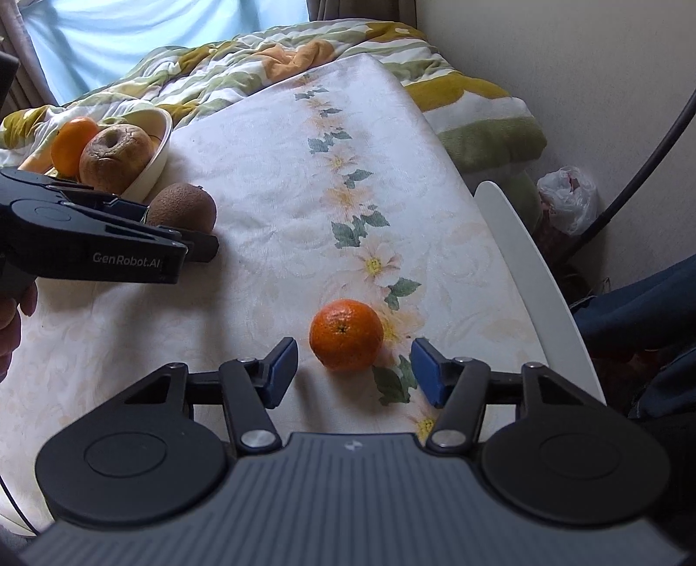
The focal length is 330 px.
For my lab report, what is the width of the mandarin? A rough figure will do.

3 centimetres.

Determine whether the curved white rail or the crumpled plastic bag is closer to the camera.

The curved white rail.

Please tell me the depth of the mandarin as seen from the camera. A rough figure will do.

14 centimetres.

